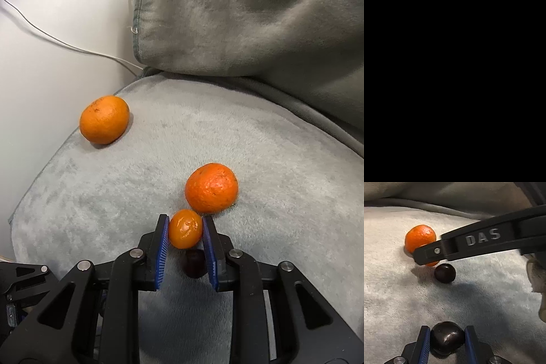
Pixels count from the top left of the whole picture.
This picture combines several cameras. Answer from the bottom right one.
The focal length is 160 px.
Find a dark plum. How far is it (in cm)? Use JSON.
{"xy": [447, 341], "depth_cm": 11.3}
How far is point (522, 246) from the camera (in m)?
0.070
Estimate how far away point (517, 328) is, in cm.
15.9
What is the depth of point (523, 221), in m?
0.065
